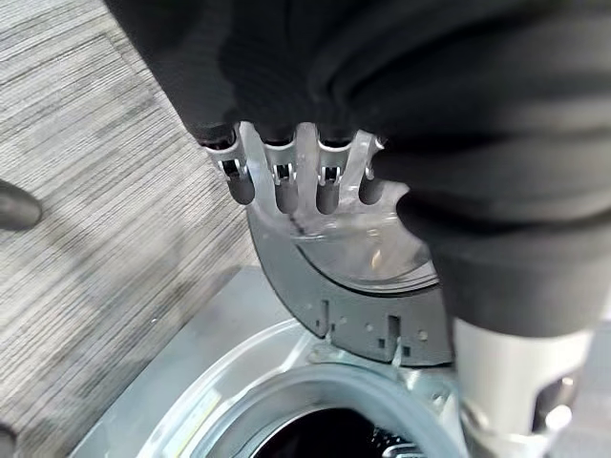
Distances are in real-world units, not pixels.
Calculate the distance from pixel (182, 65) to pixel (519, 305).
Around 87mm
Can you estimate how far pixel (292, 82) is from pixel (267, 234)?
Around 347mm
Of the two, pixel (292, 82) and pixel (267, 234), which one is farther back?
Pixel (267, 234)
